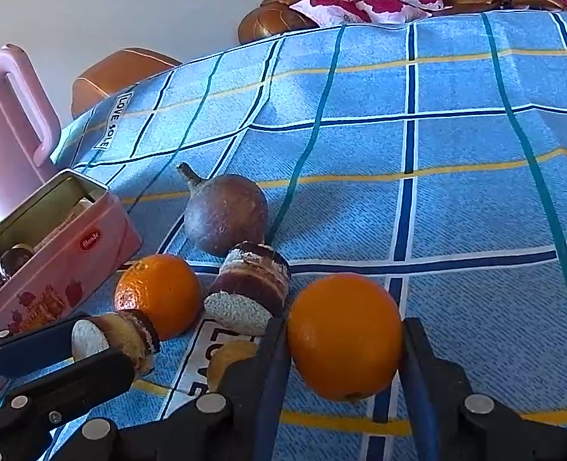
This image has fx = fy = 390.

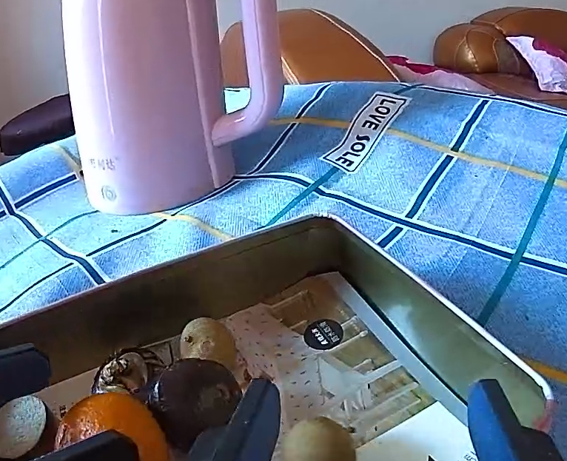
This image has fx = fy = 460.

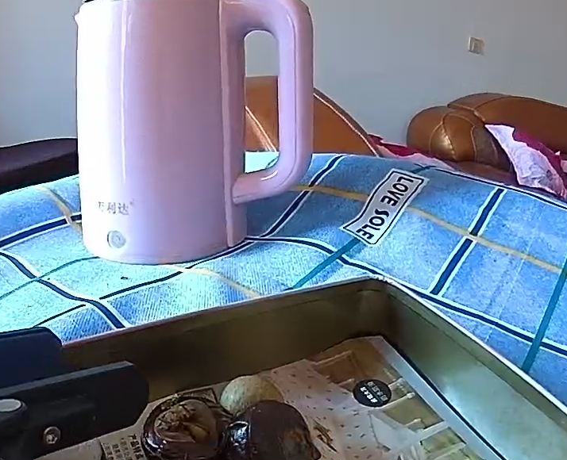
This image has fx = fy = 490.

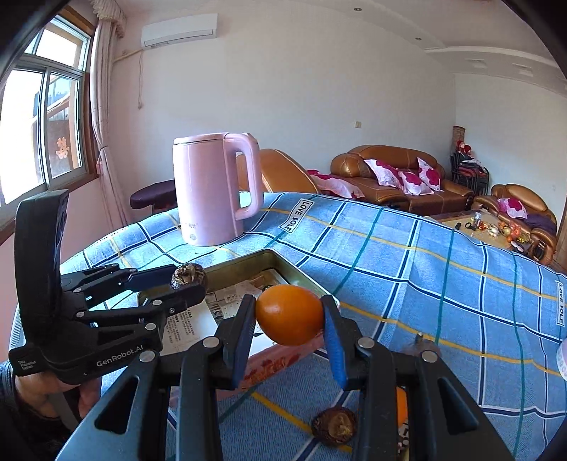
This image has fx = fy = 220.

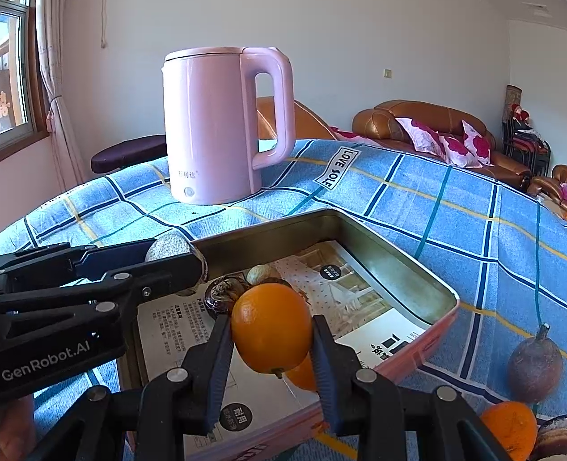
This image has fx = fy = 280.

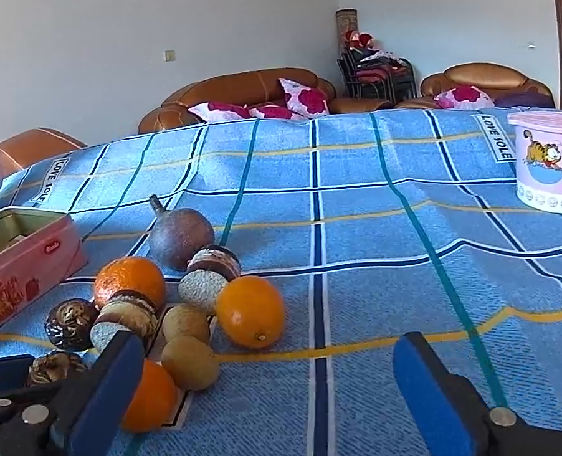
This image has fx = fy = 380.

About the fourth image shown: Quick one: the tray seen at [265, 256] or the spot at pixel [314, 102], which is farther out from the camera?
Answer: the spot at pixel [314, 102]
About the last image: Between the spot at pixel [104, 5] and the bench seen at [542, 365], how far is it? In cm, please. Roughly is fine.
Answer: roughly 291 cm
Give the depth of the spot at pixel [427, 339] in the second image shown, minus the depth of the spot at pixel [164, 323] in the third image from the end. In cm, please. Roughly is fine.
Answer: 5 cm
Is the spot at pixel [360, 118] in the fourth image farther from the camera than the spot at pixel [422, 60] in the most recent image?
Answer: no
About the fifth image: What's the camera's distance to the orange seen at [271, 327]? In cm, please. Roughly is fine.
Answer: roughly 10 cm
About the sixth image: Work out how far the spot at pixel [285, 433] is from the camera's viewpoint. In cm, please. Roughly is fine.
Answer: roughly 14 cm
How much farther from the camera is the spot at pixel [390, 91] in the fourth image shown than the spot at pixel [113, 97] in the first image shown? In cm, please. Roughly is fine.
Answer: 171 cm
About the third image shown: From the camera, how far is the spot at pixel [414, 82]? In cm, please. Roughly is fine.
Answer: roughly 247 cm
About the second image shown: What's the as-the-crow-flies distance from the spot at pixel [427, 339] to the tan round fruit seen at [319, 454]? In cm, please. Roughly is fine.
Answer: roughly 7 cm
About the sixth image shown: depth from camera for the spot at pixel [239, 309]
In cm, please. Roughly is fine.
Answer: roughly 18 cm
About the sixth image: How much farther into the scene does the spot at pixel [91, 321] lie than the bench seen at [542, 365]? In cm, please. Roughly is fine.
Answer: roughly 6 cm
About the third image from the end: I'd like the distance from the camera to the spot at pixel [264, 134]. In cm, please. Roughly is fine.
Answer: roughly 209 cm
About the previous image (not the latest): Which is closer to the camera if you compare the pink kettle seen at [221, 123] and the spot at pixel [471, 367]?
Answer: the spot at pixel [471, 367]
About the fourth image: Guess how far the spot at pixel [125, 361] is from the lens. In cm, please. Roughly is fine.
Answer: roughly 9 cm
